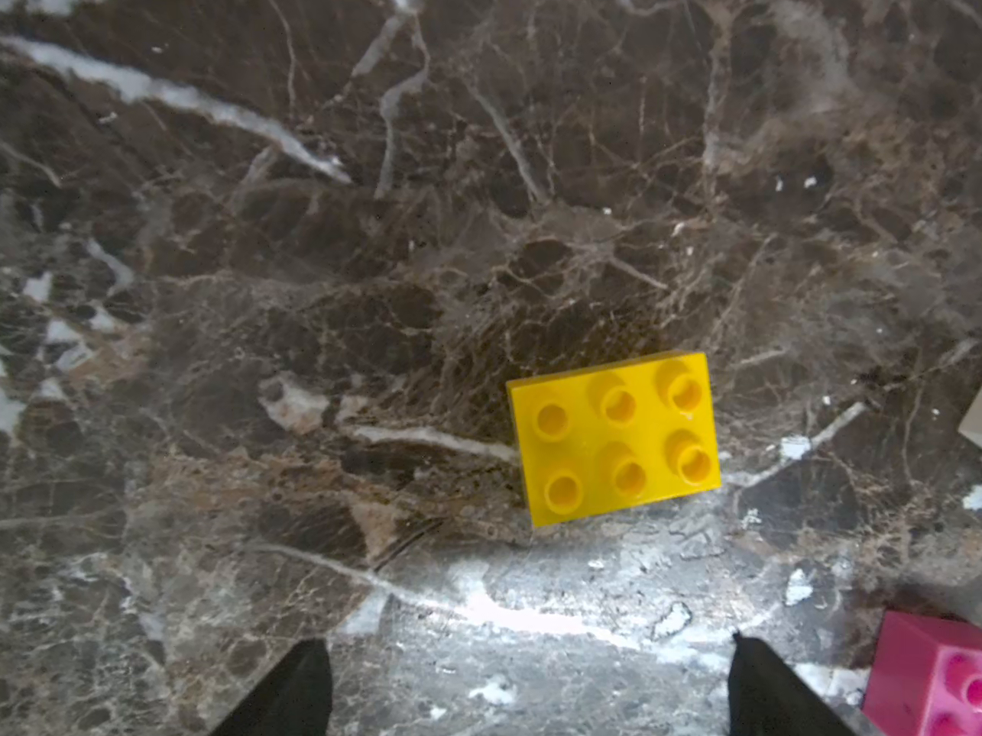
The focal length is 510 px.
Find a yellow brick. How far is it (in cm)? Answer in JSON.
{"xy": [614, 437], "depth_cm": 12.1}
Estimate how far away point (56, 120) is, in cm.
12.1
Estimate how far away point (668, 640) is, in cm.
14.8
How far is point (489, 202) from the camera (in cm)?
13.3
